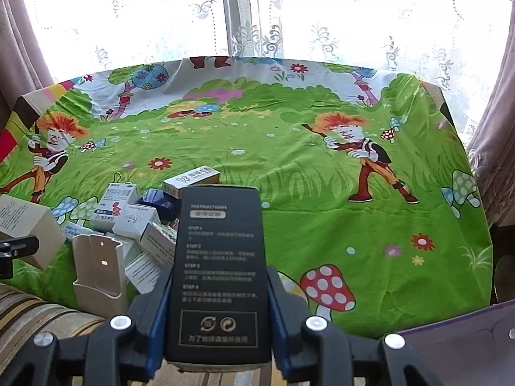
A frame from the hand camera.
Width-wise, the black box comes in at thirty-seven millimetres.
